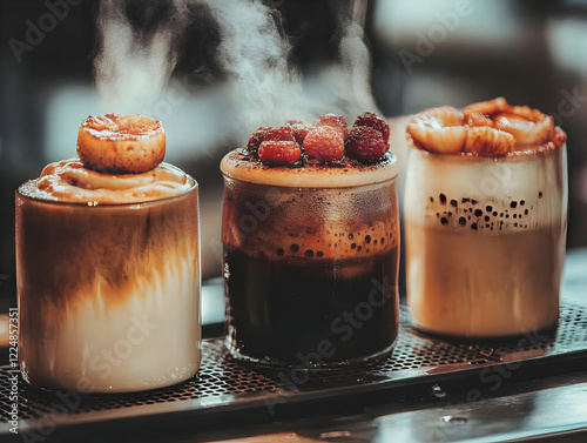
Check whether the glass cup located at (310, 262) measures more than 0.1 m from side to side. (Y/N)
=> N
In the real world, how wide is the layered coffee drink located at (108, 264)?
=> 0.079 m
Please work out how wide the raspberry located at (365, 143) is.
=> 0.018 m
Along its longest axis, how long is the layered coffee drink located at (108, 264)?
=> 0.120 m
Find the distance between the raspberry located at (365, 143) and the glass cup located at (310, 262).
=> 0.060 m
